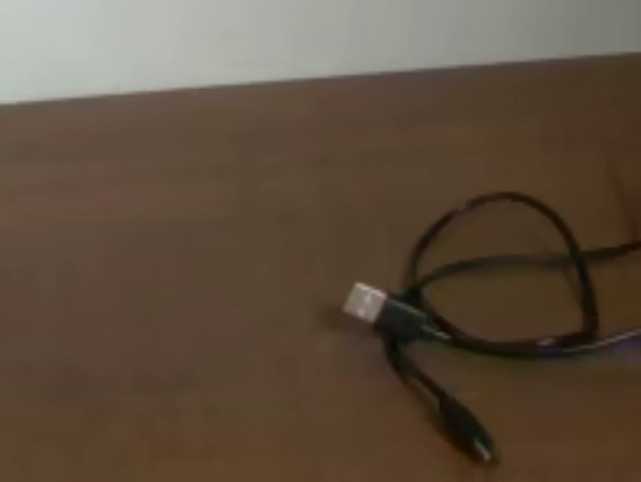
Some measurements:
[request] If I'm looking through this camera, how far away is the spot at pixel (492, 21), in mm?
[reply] around 642 millimeters
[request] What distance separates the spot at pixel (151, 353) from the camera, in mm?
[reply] around 401 millimeters
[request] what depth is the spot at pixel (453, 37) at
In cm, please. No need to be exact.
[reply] around 64 centimeters
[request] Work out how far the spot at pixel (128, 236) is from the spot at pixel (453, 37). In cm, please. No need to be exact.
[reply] around 26 centimeters
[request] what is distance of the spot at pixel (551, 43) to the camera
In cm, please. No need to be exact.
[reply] around 66 centimeters
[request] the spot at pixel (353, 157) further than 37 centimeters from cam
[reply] yes
